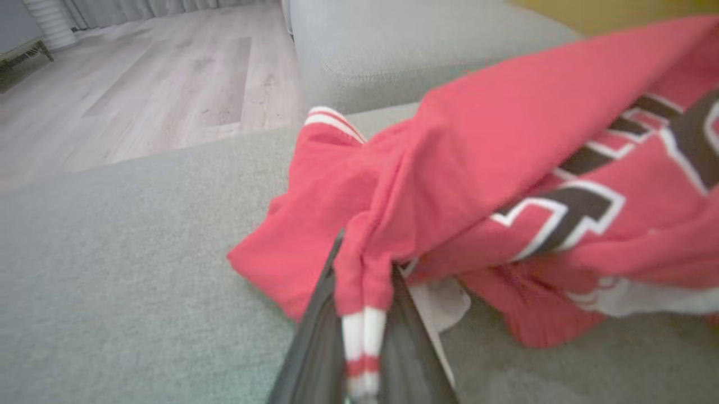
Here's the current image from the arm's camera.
The depth at the spot at (364, 54) is 457 millimeters.
Judging by eye, the spot at (646, 348) is 103 millimeters from the camera.
For the spot at (286, 256) versus the spot at (102, 16), closer to the camera is the spot at (286, 256).
The camera sees the spot at (72, 40) at a depth of 2026 millimeters.
Looking through the camera, the spot at (213, 125) is about 1017 millimeters away.
The distance from the camera to the spot at (142, 24) comes out to 2360 millimeters.
